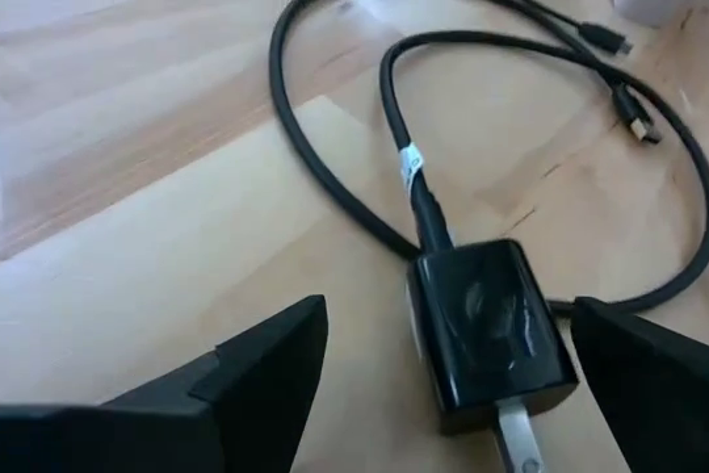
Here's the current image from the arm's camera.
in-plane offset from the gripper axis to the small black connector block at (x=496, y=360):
right: 9mm; down: 2mm
